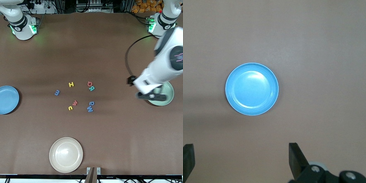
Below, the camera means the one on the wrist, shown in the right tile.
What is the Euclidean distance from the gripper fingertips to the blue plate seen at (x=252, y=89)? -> Looks like 0.449 m.
